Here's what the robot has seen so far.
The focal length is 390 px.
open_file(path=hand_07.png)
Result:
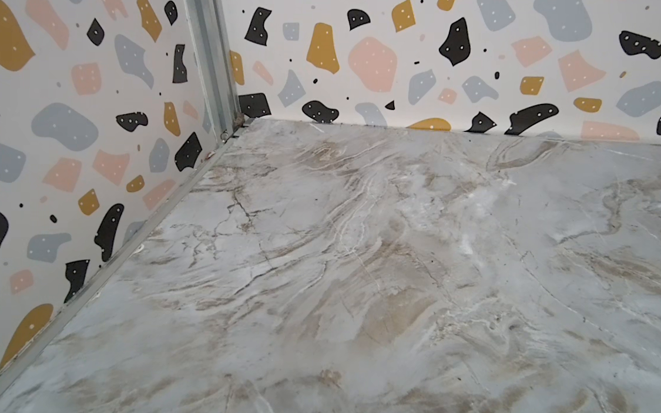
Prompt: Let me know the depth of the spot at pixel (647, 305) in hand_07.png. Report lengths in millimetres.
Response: approximately 254 mm

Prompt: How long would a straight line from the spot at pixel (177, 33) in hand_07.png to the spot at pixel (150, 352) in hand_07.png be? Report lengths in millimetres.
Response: approximately 352 mm

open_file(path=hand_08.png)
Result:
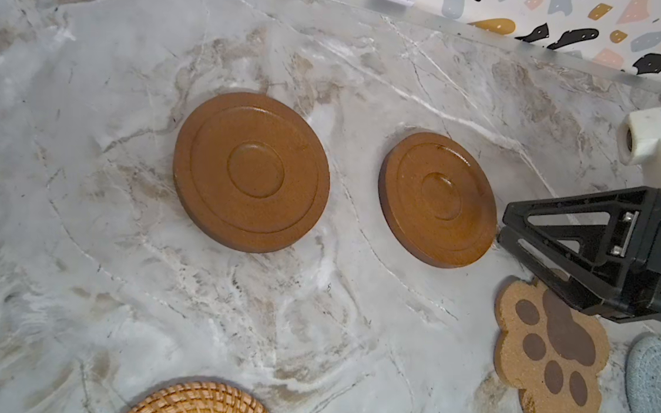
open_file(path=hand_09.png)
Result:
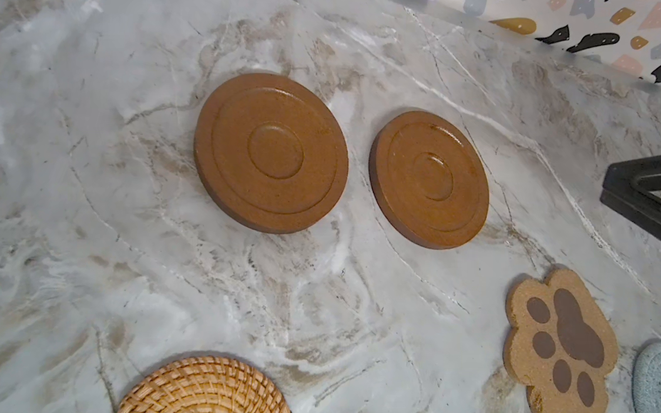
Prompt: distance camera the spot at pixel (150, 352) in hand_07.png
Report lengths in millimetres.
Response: approximately 238 mm

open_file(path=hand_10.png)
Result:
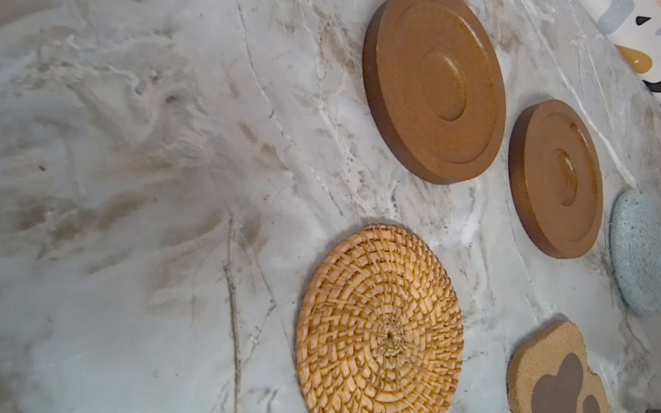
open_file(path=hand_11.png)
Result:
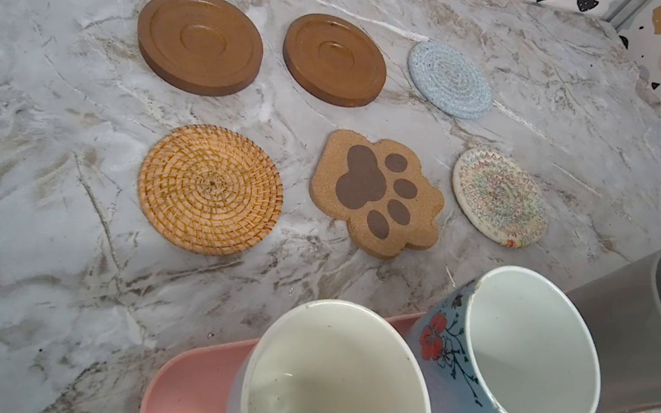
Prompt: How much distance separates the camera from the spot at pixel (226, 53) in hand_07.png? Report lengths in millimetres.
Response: approximately 509 mm

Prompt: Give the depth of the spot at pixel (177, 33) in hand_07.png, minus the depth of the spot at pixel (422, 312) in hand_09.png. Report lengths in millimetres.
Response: 164 mm

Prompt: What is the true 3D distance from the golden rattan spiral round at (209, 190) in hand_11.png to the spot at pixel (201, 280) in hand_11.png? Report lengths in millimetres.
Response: approximately 65 mm

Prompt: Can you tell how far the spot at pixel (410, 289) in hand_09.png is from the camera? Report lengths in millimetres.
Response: approximately 293 mm

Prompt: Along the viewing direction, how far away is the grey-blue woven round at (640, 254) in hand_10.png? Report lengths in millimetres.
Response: approximately 368 mm

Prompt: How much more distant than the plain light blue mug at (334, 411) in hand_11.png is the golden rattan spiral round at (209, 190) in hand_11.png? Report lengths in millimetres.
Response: approximately 64 mm

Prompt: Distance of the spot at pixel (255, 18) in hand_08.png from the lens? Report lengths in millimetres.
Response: approximately 325 mm

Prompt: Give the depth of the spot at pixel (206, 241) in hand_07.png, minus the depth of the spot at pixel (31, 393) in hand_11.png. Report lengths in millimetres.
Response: 122 mm

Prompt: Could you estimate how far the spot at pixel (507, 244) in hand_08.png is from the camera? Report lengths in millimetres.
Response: approximately 350 mm

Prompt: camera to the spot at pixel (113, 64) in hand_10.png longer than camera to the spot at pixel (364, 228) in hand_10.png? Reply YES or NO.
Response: NO

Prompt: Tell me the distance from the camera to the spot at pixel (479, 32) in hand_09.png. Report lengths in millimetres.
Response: approximately 429 mm

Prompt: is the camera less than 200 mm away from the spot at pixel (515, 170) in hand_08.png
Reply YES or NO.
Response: NO

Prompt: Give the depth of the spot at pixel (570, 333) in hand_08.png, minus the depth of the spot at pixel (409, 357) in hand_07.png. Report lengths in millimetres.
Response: 113 mm

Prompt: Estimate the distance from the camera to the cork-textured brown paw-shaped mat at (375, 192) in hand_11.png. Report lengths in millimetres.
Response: approximately 347 mm

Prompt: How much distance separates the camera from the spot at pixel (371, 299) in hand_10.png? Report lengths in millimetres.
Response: approximately 192 mm

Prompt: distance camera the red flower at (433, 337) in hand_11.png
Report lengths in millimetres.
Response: approximately 215 mm

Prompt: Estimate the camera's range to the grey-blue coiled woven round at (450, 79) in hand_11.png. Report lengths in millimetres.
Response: approximately 465 mm

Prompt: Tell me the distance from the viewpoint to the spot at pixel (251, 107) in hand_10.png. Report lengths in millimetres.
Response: approximately 174 mm

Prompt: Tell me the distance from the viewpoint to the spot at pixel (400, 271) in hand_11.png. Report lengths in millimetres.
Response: approximately 327 mm

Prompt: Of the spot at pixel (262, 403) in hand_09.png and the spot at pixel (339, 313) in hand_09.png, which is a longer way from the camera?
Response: the spot at pixel (339, 313) in hand_09.png

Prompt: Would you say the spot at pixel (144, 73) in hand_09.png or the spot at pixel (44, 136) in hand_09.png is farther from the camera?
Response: the spot at pixel (144, 73) in hand_09.png

